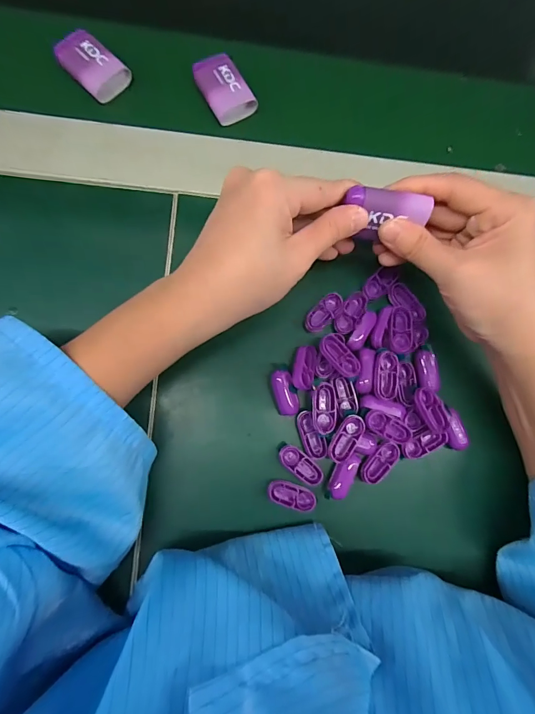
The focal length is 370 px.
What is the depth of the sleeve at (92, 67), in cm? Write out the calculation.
Edge pixels: (64, 37), (121, 93)
Physical size ≈ 6.2 cm
Size in the image = √((121 − 64)² + (93 − 37)²) = 80 px
Depth = focal length × physical size ÷ size in the image = 370 × 6.2 ÷ 80 = 28.7 cm
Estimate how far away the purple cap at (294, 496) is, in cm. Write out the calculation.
Edge pixels: (267, 487), (316, 504)
Physical size ≈ 3.6 cm
Size in the image = √((316 − 267)² + (504 − 487)²) = 52 px
Depth = focal length × physical size ÷ size in the image = 370 × 3.6 ÷ 52 = 25.6 cm
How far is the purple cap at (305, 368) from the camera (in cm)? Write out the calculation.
Edge pixels: (306, 345), (301, 391)
Physical size ≈ 3.2 cm
Size in the image = √((306 − 301)² + (391 − 345)²) = 46 px
Depth = focal length × physical size ÷ size in the image = 370 × 3.2 ÷ 46 = 25.7 cm
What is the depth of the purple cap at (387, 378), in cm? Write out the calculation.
Edge pixels: (388, 350), (384, 400)
Physical size ≈ 3.5 cm
Size in the image = √((388 − 384)² + (400 − 350)²) = 50 px
Depth = focal length × physical size ÷ size in the image = 370 × 3.5 ÷ 50 = 25.9 cm
